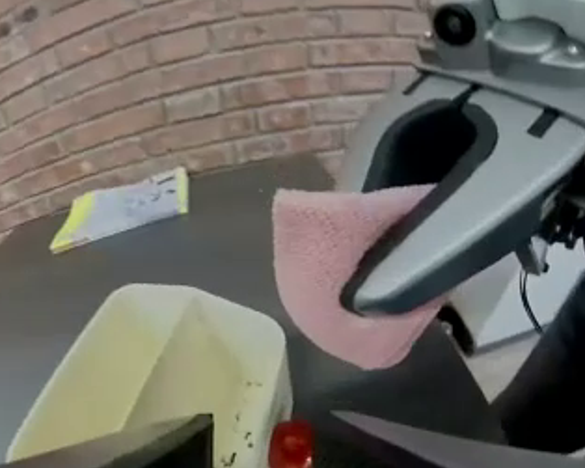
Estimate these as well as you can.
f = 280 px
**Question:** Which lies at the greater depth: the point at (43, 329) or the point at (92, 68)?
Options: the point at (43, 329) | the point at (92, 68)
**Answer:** the point at (92, 68)

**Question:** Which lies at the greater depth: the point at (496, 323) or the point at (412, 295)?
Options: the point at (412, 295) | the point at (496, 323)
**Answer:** the point at (496, 323)

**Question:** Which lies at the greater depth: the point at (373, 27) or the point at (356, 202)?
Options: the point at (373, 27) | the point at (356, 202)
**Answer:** the point at (373, 27)

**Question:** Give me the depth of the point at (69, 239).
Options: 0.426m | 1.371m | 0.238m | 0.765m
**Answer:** 0.426m

